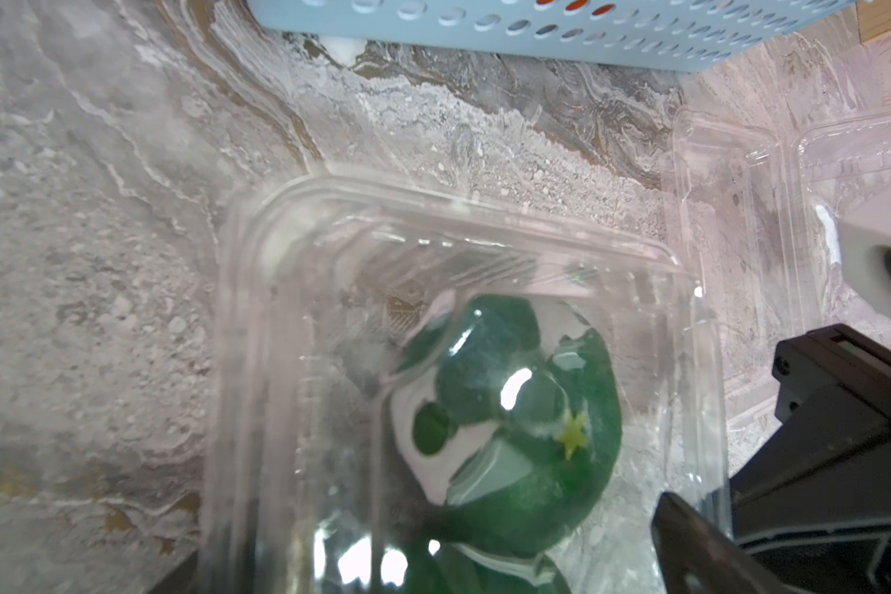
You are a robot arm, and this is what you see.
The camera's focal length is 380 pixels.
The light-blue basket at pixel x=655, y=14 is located 19.0 cm from the end effector's fingertips.
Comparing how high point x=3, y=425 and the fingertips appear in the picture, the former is higher.
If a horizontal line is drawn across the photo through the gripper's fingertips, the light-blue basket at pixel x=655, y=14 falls above it.
